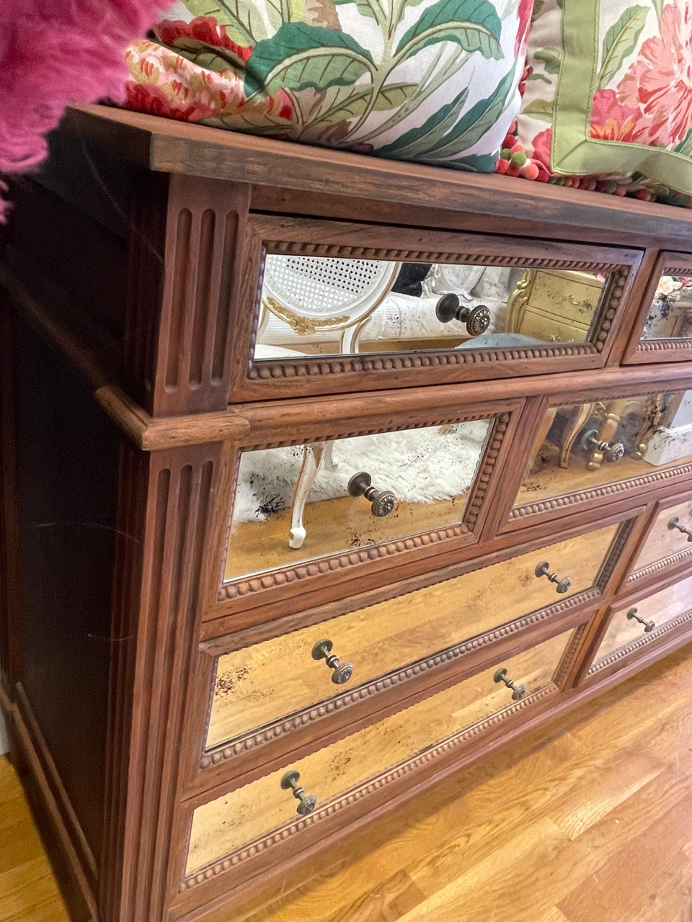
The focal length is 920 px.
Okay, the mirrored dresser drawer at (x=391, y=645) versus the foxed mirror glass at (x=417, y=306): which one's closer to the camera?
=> The foxed mirror glass.
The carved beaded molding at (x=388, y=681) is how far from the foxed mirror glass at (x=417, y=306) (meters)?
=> 0.52 m.
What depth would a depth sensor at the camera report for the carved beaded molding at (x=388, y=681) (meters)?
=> 1.22 m.
